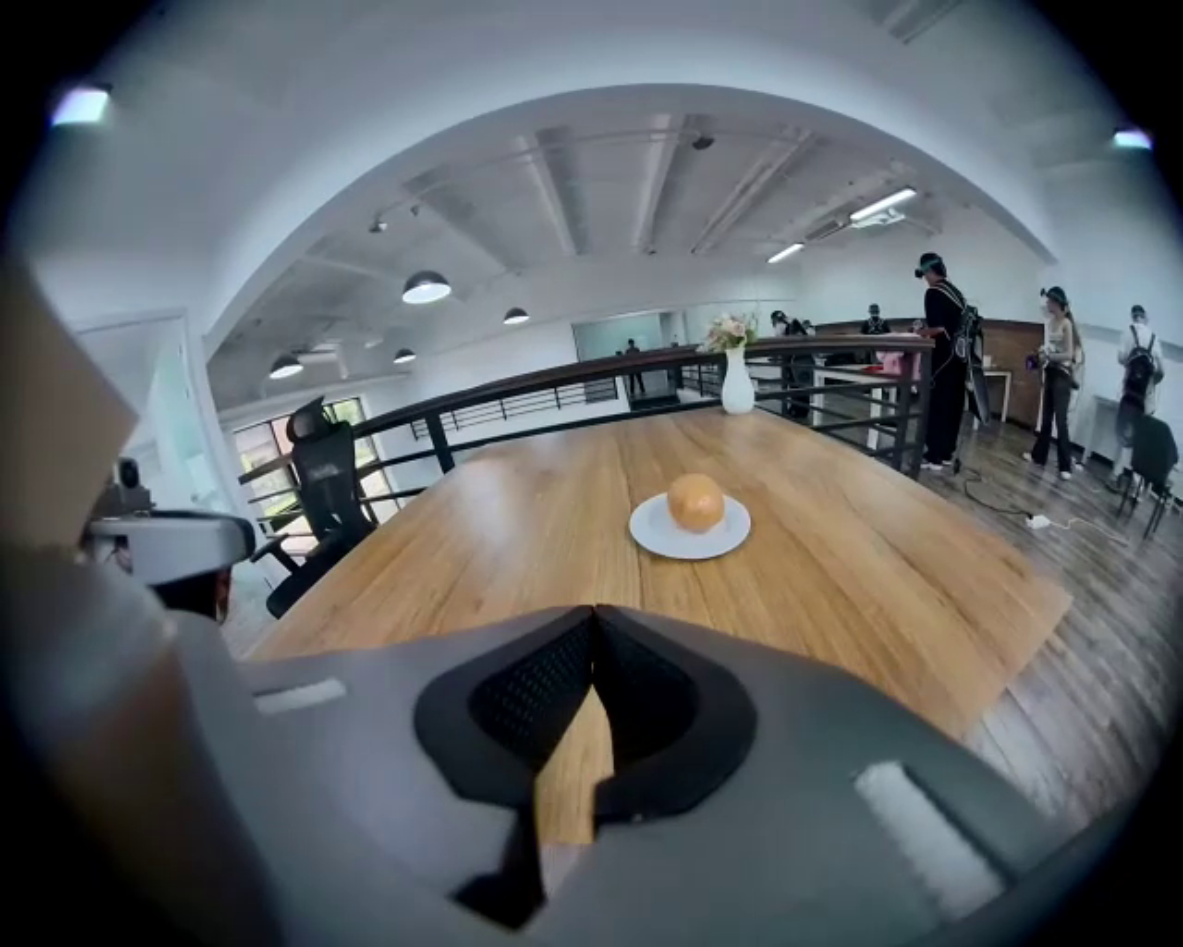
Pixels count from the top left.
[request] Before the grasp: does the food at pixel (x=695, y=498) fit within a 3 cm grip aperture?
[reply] No.
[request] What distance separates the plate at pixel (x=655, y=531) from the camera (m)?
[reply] Around 0.342 m.
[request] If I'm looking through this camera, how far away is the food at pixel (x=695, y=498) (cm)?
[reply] Close to 30.9 cm.
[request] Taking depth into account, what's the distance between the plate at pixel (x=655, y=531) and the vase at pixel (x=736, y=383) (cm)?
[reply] It's about 67.2 cm.
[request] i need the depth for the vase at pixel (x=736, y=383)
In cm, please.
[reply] Looks like 79.3 cm.
